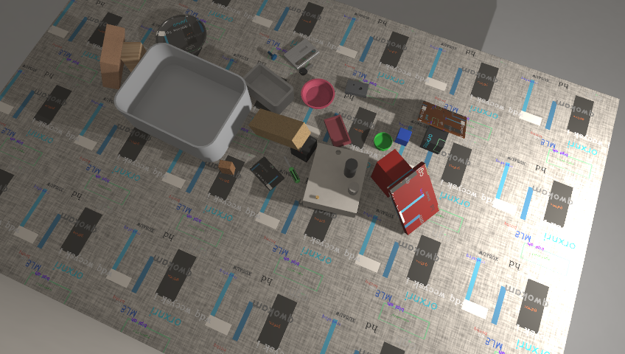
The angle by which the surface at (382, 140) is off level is 0°.
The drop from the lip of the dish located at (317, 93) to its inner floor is 1.9 cm.
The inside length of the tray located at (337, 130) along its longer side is 7.9 cm.
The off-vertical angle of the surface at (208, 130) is 90°.
